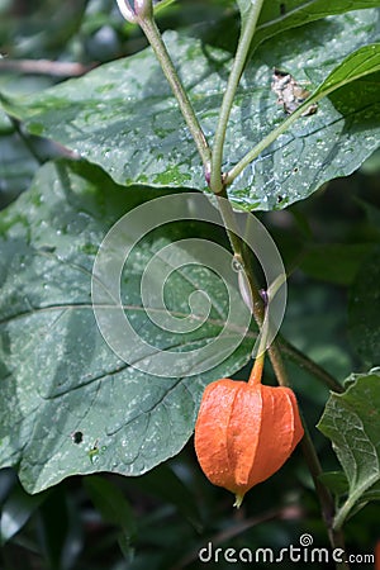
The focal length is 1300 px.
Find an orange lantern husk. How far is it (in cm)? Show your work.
Position in the image: (245, 432)
Opposite edges: (218, 485), (269, 386)
Size in pixels = √((269 − 218)² + (485 − 386)²) = 111 px
Actual size ≈ 4.4 cm
Distance from the camera = focal length × actual size / size in pixels = 1300 × 4.4 / 111 = 51.5 cm
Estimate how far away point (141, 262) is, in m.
0.64
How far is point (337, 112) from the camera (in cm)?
58.8
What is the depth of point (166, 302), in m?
0.63
